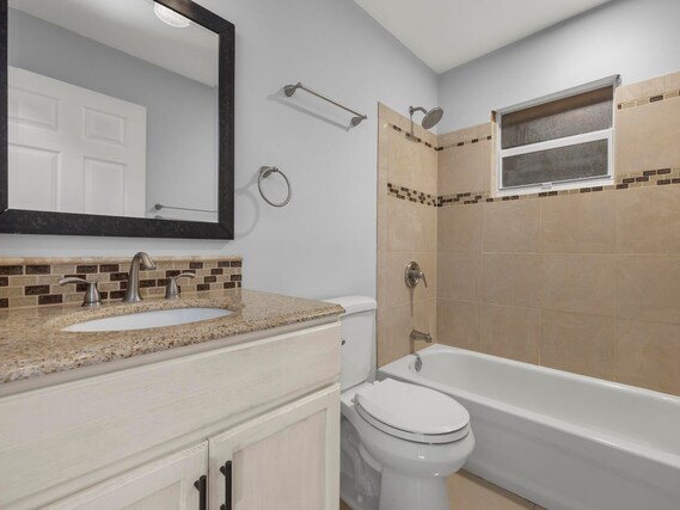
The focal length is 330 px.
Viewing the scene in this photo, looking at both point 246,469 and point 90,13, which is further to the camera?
point 90,13

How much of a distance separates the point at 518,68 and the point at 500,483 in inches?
94.3

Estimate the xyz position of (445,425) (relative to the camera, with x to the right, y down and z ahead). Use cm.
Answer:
(38, 62, 119)

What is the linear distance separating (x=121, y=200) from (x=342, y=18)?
150cm

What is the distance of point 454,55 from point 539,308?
178 cm

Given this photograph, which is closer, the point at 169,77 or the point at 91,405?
the point at 91,405

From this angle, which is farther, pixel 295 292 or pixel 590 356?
pixel 590 356

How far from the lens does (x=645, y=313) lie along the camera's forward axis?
172cm

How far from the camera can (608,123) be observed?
192 centimetres

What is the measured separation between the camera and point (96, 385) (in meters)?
0.51

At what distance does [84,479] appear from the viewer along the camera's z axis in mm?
510

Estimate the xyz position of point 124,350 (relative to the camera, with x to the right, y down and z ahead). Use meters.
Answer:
(-0.35, 0.16, 0.53)

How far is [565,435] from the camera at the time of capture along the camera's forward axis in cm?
136

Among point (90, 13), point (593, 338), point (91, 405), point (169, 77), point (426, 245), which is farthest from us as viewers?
point (426, 245)

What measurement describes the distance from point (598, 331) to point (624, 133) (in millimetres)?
1089

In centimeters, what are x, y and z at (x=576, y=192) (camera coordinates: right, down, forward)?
(138, -36, 193)

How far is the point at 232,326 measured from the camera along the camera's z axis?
69 centimetres

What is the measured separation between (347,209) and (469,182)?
1.06 meters

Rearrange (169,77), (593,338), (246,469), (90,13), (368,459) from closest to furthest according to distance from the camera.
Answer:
(246,469) < (90,13) < (169,77) < (368,459) < (593,338)

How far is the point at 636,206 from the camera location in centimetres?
174

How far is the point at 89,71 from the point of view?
3.18 feet

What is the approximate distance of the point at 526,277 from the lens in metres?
2.10

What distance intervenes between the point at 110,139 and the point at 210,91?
0.41 meters
